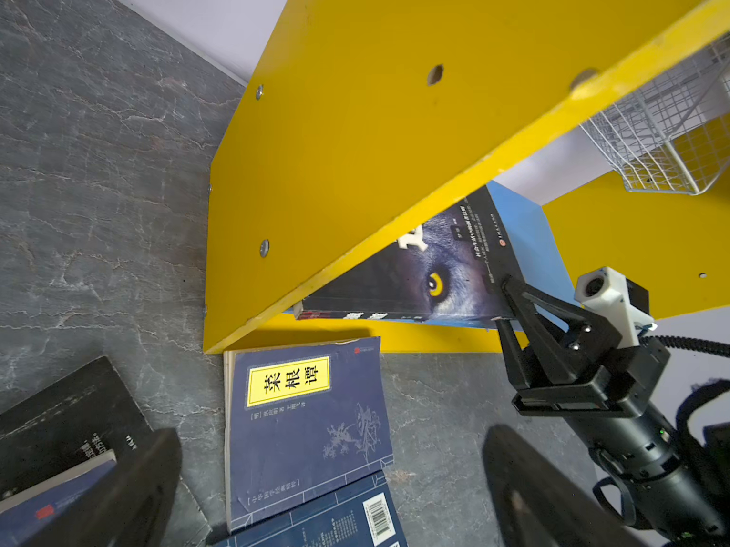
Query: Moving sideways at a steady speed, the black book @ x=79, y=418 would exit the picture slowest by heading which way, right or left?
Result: right
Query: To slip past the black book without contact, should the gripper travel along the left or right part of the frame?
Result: right
